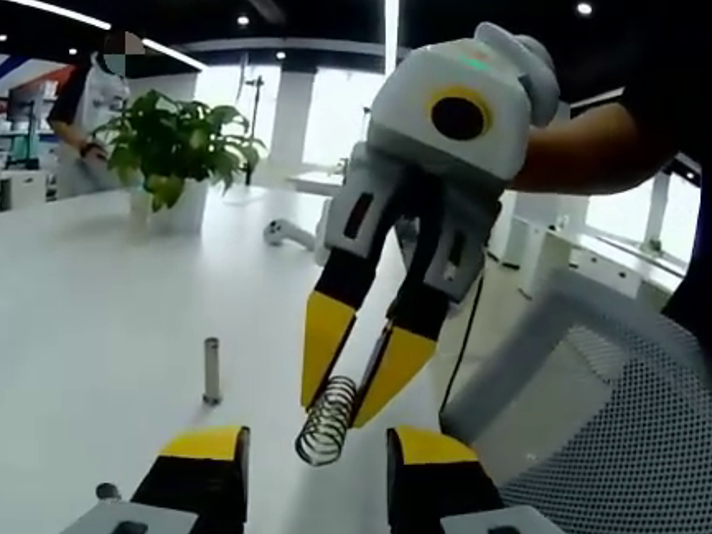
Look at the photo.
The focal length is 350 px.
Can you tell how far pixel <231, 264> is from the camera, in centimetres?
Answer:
57.6 centimetres
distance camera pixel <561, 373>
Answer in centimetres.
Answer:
21.9 centimetres
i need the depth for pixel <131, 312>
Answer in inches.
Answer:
13.8 inches
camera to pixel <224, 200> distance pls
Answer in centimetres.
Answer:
125.7 centimetres
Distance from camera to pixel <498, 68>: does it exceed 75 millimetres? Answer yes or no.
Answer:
yes
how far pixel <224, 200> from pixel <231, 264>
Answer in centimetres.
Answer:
78.1 centimetres
